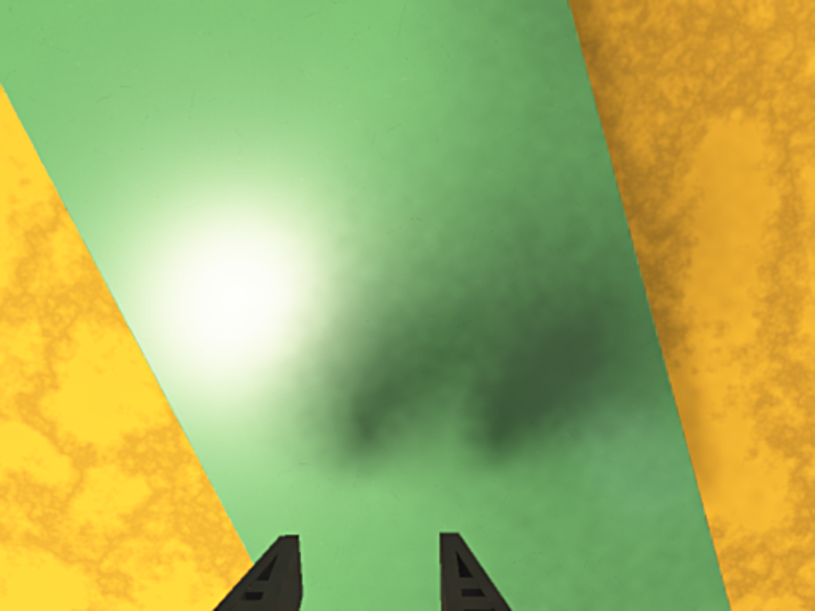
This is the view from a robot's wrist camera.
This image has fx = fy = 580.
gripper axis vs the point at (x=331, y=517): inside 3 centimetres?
yes
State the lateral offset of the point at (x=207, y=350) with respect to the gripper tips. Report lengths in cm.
left: 4.4 centimetres
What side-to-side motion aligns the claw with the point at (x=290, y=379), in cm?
left: 2.3 centimetres
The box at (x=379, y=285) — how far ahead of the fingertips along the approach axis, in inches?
1.4 inches
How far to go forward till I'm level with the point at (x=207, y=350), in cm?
3.4 centimetres
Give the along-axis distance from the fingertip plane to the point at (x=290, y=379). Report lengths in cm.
3.5 centimetres
